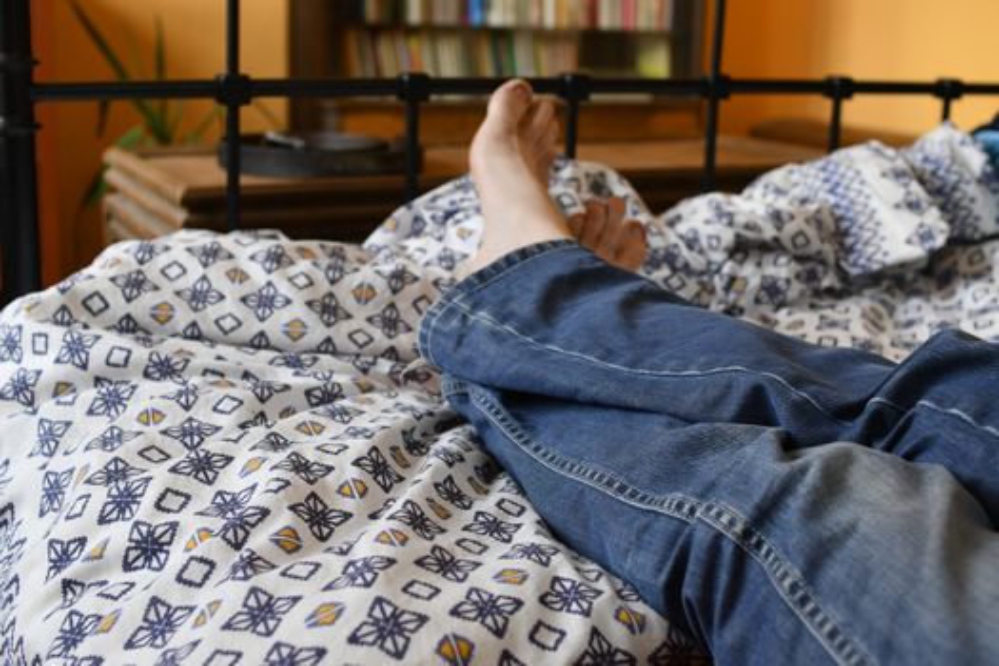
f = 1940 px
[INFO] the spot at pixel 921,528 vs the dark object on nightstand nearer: spot at pixel 921,528
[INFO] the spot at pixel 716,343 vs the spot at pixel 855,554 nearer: spot at pixel 855,554
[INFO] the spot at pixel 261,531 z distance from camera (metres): 2.06
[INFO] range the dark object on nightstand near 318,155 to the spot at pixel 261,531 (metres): 1.28
